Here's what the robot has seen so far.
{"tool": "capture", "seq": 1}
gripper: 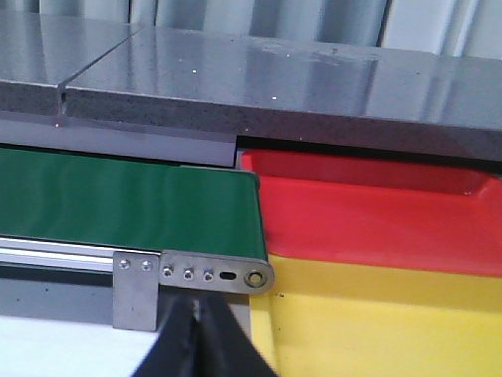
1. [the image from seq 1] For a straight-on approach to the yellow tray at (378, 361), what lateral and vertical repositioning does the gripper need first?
The horizontal and vertical correction to target the yellow tray at (378, 361) is 126 mm right and 162 mm down.
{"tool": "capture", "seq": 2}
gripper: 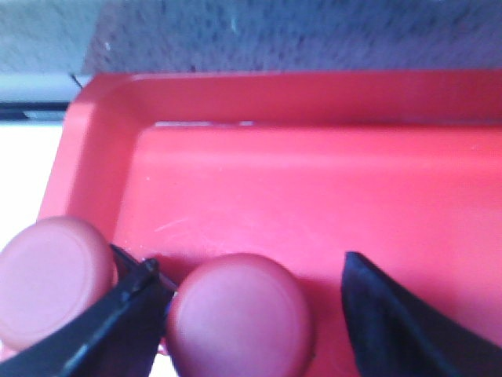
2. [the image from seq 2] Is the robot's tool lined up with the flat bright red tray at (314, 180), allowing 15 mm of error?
No.
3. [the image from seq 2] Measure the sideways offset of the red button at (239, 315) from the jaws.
The lateral move that lines the hand up with the red button at (239, 315) is 5 mm left.
